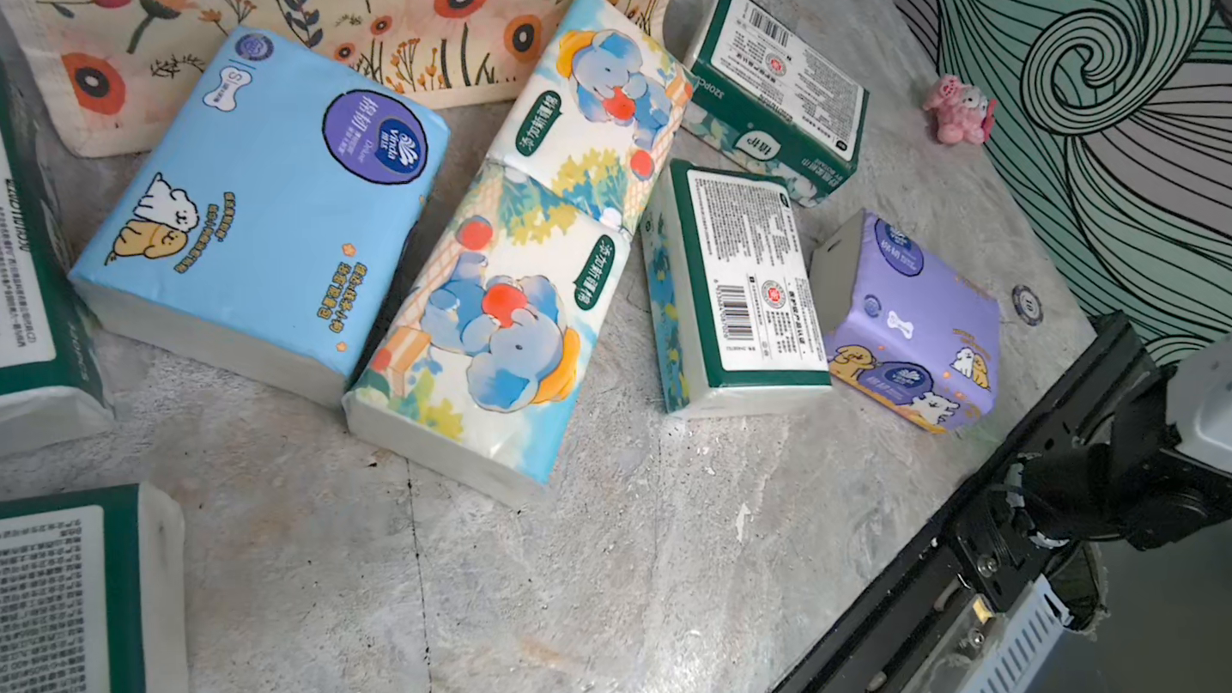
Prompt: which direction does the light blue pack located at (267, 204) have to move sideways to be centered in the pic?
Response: Right.

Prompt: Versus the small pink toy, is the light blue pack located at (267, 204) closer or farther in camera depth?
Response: Closer.

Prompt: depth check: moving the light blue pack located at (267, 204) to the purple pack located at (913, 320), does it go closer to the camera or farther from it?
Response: Farther.

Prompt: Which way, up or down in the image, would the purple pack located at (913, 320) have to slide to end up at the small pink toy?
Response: Up.

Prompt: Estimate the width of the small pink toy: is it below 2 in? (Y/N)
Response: N.

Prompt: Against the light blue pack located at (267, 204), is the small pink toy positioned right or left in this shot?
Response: Right.

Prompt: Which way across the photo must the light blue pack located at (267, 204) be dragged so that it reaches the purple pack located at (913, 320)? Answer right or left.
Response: Right.

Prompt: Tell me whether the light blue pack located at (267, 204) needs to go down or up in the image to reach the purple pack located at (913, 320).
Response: Down.

